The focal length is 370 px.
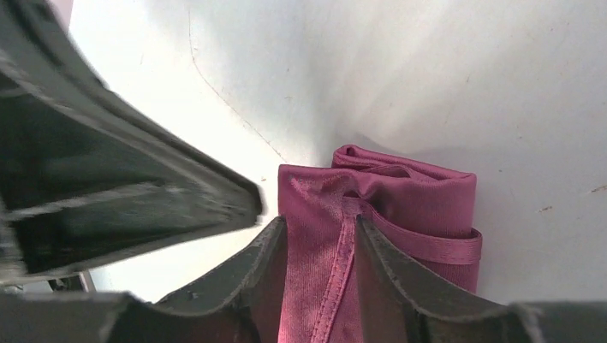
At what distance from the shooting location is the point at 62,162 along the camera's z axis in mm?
135

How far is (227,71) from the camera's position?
222 millimetres

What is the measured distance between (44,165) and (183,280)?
162 millimetres

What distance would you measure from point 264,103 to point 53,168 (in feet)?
0.328

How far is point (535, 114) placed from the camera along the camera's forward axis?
0.109 m

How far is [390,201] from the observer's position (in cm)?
12.8

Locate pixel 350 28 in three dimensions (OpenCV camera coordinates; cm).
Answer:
(2.0, -6.1, 15.7)

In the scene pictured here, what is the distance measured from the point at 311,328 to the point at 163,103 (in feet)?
0.671

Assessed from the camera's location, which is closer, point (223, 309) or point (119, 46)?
point (223, 309)

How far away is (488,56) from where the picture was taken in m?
0.118

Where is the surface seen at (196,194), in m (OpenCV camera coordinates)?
(-0.040, 0.009, 0.140)

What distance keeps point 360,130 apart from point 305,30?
58mm

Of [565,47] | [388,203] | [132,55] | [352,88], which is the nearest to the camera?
[565,47]

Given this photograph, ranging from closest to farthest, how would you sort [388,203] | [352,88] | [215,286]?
[215,286]
[388,203]
[352,88]

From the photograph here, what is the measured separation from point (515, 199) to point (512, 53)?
0.152 ft

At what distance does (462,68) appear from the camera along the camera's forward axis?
12.5 centimetres

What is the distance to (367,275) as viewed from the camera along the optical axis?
0.355 ft

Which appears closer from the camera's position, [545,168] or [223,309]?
[223,309]

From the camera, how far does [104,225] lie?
14.0 cm

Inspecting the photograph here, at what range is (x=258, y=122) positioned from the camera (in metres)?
0.204

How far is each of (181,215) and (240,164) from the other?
0.079m

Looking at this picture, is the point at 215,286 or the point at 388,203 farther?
the point at 388,203

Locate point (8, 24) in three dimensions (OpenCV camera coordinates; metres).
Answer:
(-0.096, -0.048, 0.127)
